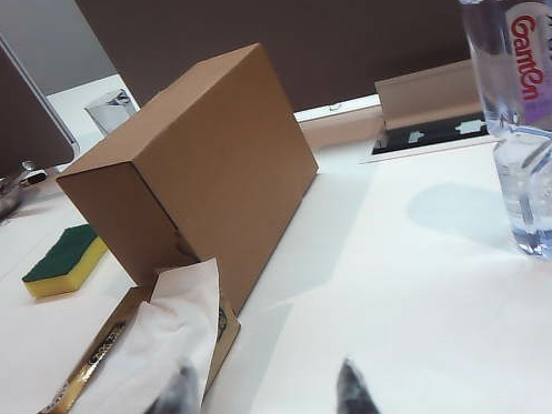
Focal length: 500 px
<question>I'm trying to figure out the layout here. Is the sponge on the left or the right of the brown cardboard box at x=204, y=177 in the photo?</question>
<answer>Left</answer>
<question>Is a gripper opening of 19 in wide enough to fit around the brown cardboard box at x=204, y=177? (yes/no)</question>
<answer>Yes</answer>
<question>For reaching the brown cardboard box at x=204, y=177, does the sponge go up or down in the picture?</question>
<answer>Up</answer>
